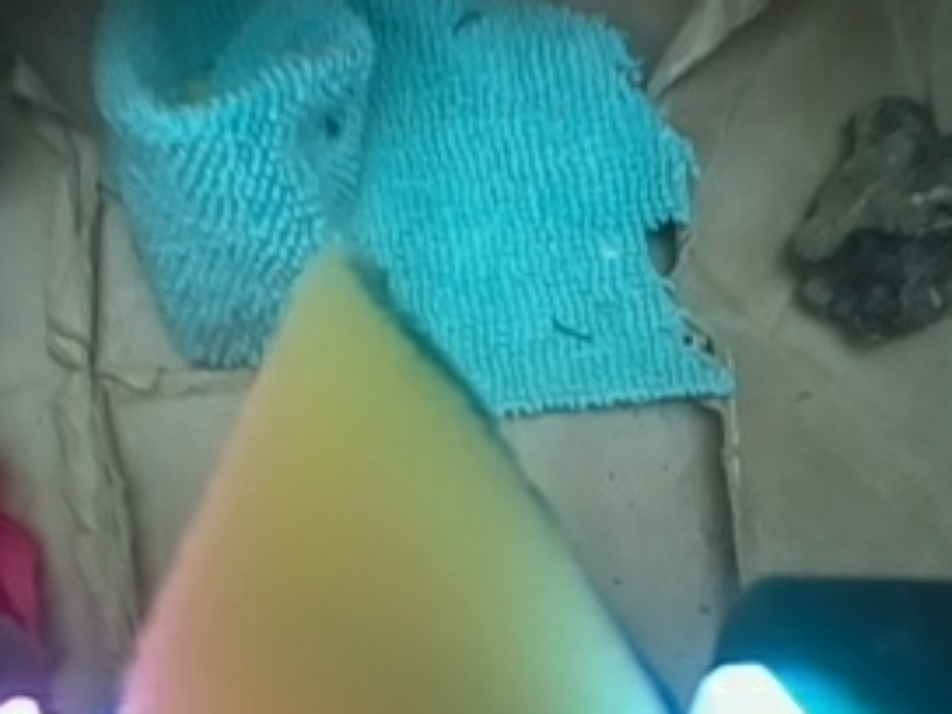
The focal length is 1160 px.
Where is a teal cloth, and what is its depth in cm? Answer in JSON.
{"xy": [400, 113], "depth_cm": 19.8}
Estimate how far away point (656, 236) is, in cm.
19.9
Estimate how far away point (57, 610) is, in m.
0.189
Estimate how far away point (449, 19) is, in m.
0.194
